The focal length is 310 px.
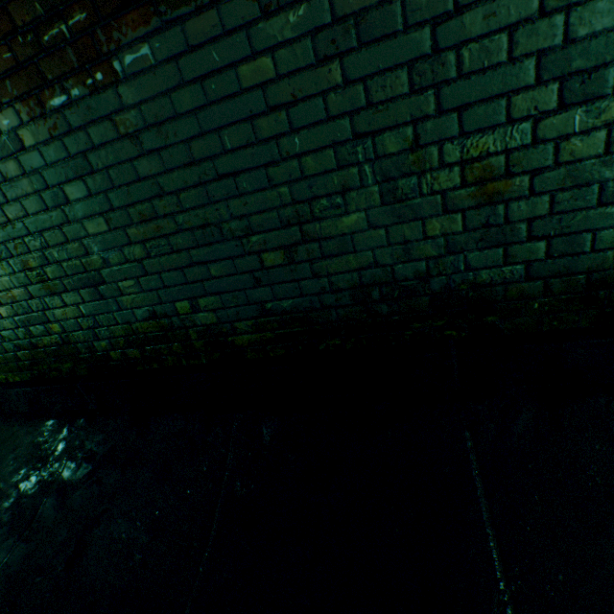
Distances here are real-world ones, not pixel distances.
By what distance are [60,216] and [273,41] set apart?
1.43 meters

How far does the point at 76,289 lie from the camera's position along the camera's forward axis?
6.28ft

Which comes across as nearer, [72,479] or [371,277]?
[371,277]

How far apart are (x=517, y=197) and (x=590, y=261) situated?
0.43 m

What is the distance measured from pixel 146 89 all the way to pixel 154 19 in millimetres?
238

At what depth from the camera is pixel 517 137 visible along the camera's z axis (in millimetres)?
1129

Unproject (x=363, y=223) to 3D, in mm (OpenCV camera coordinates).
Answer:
(253, -378, 1383)

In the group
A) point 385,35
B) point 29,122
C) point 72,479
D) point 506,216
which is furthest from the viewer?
point 72,479

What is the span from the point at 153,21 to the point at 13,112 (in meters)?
0.86

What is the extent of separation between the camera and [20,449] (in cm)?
225

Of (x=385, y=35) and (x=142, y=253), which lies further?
(x=142, y=253)

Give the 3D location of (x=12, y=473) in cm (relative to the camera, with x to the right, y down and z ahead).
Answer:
(-206, 117, 215)

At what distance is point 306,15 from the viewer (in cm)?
108

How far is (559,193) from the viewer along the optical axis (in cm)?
119

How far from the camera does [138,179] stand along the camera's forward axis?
149 cm

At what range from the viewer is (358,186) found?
131 centimetres

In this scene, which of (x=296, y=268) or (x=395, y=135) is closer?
(x=395, y=135)

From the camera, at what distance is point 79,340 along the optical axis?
2.14 meters

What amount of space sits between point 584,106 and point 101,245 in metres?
2.23

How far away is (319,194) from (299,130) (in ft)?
0.85

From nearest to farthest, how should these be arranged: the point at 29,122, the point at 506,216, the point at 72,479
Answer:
the point at 506,216 < the point at 29,122 < the point at 72,479

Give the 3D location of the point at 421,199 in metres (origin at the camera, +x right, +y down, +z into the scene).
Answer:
(0.48, -0.45, 1.29)

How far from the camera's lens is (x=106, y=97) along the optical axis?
1.33m
